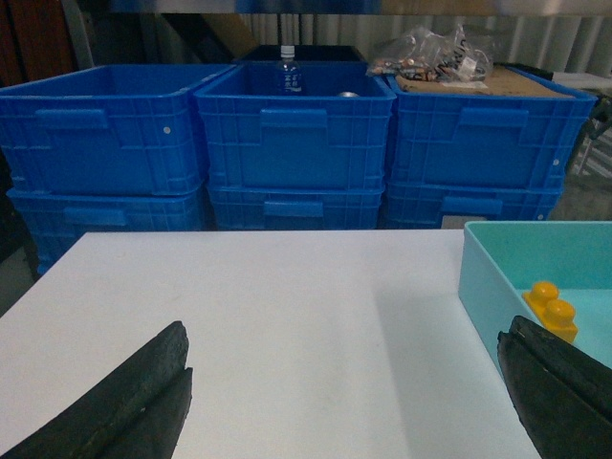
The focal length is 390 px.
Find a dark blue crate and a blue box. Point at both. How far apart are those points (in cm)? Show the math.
Dark blue crate: at (241, 209), depth ≈ 69.4 cm
Blue box: at (317, 139), depth ≈ 62.4 cm
Gap across the image ≈ 17.5 cm
Depth gap = 69.4 - 62.4 = 7.0 cm
Distance = √(gap across the image² + depth gap²) = √(17.5² + 7.0²) = 18.8 cm
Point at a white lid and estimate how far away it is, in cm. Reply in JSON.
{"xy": [288, 50], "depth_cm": 85.8}
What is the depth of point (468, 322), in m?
0.460
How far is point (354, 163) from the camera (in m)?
0.649
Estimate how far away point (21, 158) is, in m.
0.611
